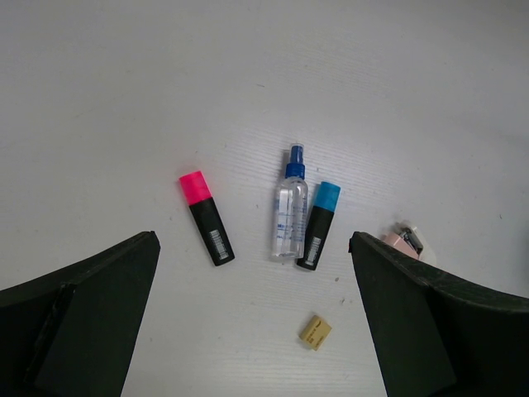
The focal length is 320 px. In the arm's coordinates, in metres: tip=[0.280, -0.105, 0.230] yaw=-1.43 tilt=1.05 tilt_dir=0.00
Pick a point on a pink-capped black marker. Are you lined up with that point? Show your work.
Pink-capped black marker: at (205, 217)
Where the gripper would land, going straight down: (216, 244)
Gap right in the image ≈ -0.013 m
Gap up in the image ≈ 0.030 m
Image right, in the arm's axes = (cos(yaw), sin(yaw)) = (cos(-1.43), sin(-1.43)) = (0.140, -0.990)
Image up, in the arm's axes = (-sin(yaw), cos(yaw)) = (0.990, 0.140)
Move = gap right · image right + gap up · image up = -0.013 · (0.140, -0.990) + 0.030 · (0.990, 0.140) = (0.028, 0.017) m
Goal = tip + move = (0.280, -0.105) + (0.028, 0.017) = (0.308, -0.088) m
Distance to move = √(0.028² + 0.017²) = 0.033 m
Lined up (within 0.02 m)? 0.033 ≥ 0.02, so no
